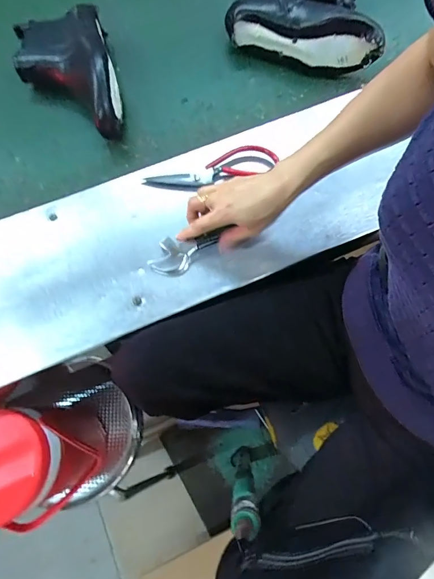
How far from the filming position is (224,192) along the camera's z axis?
436mm

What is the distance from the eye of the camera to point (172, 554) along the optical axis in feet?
3.504

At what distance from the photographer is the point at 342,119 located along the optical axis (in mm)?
392

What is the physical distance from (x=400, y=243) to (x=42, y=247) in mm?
470

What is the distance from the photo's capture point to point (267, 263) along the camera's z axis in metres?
0.488

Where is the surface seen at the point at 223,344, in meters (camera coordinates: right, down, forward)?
(0.011, 0.077, 0.482)

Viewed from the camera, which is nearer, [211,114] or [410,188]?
[410,188]

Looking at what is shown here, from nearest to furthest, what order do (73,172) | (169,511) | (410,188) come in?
1. (410,188)
2. (73,172)
3. (169,511)

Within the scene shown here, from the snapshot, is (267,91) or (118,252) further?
(267,91)

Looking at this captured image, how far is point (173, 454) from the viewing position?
1117 millimetres

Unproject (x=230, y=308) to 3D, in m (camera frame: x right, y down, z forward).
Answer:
(0.021, 0.027, 0.483)

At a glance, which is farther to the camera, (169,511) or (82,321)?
(169,511)

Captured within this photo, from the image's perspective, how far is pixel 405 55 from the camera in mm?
350

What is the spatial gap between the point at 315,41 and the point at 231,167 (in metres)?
0.267

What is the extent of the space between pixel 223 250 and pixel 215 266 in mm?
26

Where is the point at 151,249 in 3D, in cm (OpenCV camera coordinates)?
(-9.1, -5.6, 50.8)

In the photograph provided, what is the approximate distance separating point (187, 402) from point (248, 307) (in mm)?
152

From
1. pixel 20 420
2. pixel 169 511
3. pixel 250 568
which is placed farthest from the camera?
pixel 169 511

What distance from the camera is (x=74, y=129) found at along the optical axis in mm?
604

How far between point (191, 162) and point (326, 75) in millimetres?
301

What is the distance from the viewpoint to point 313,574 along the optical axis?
0.222 metres

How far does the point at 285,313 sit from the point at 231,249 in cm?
11.9

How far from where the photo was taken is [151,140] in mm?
596
